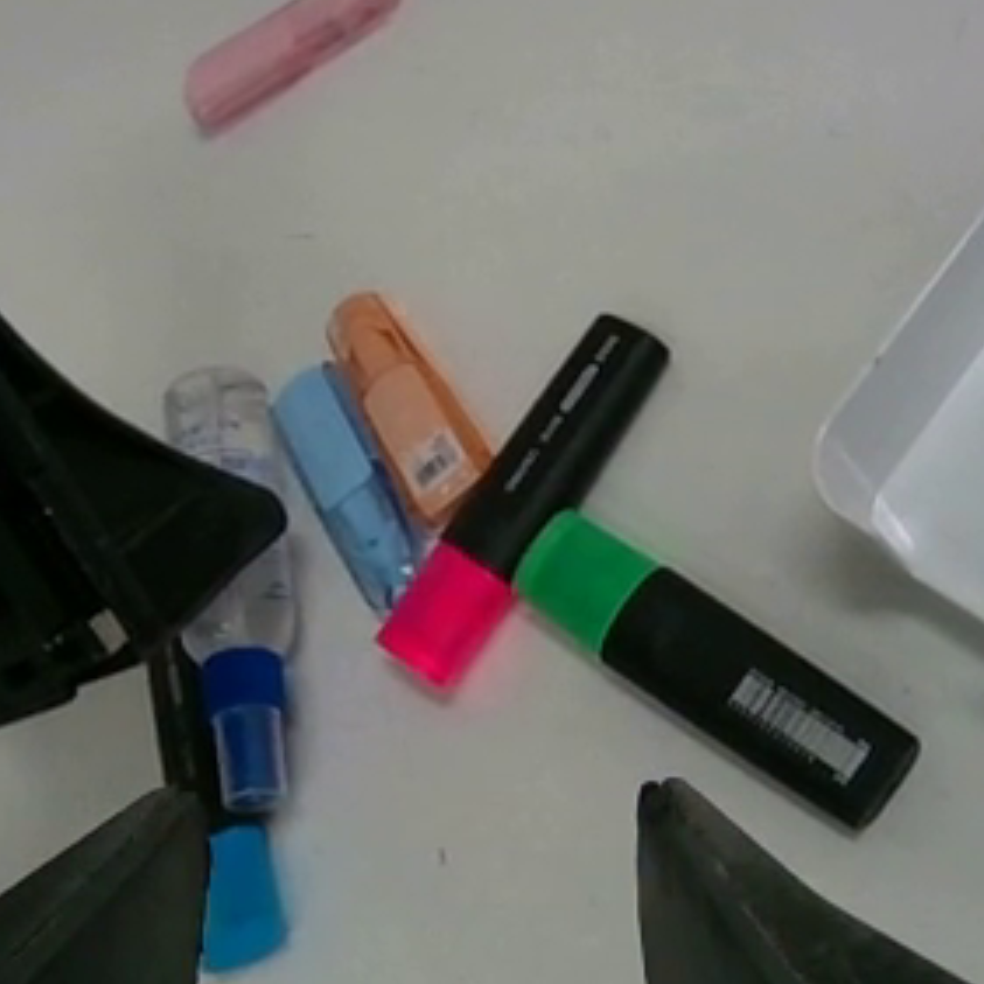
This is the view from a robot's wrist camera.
Side to side, the width of the pink cap at (456, 604) is about 0.024 meters.
From the viewpoint of this photo, the pink highlighter at (264, 61) is 0.461 meters away.
The range from the camera to the pink cap at (456, 604) is 0.352 meters.
